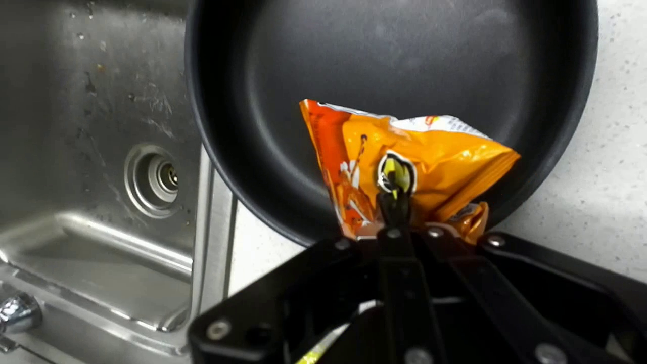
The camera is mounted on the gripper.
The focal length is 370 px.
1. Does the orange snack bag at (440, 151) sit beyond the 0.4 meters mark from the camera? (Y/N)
N
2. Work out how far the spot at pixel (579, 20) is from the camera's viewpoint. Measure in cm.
Looks like 21.2 centimeters.
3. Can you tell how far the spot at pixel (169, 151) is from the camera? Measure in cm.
51.8 centimeters.
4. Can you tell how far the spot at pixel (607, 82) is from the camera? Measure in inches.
Around 10.2 inches.
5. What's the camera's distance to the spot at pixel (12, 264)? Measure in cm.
Estimated at 52.3 centimeters.
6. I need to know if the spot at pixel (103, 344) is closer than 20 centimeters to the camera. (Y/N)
N
